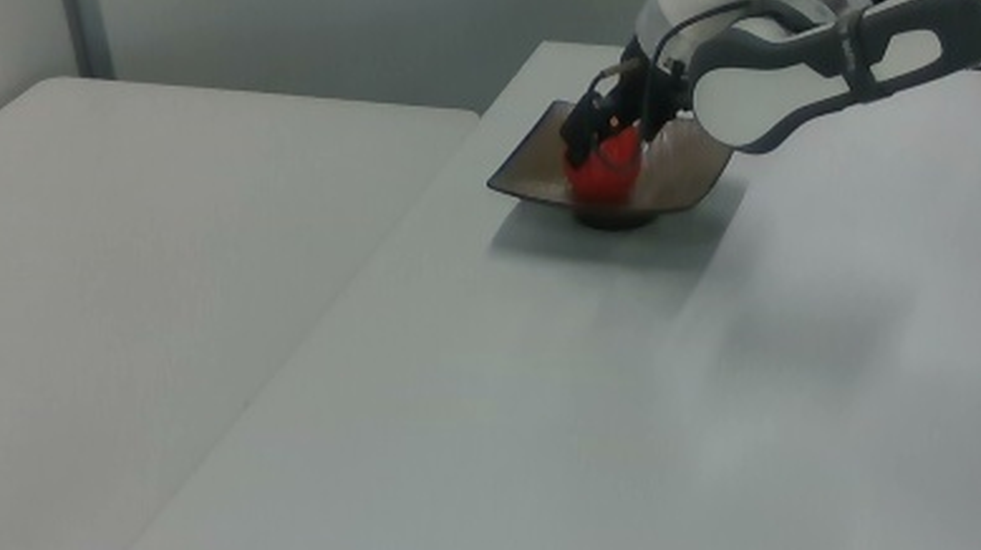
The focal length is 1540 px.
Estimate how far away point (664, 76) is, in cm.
136.9
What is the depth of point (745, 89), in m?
1.197
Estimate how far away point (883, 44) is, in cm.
111.7
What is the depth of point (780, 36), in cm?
119.8
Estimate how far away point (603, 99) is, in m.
1.411
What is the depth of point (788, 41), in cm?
117.9
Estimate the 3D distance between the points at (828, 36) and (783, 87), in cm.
5.5
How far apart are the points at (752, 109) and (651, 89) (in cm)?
20.1
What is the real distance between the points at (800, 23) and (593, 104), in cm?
24.2
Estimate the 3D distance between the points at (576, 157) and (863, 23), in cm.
40.7
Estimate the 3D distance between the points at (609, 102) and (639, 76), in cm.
3.9
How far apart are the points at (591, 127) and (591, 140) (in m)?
0.035
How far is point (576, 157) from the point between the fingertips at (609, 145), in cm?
5.4
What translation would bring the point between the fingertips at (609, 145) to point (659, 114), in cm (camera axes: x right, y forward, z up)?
4.8, -1.2, 2.7
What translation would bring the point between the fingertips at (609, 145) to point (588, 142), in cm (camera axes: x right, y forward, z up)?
-2.6, -6.7, -1.1
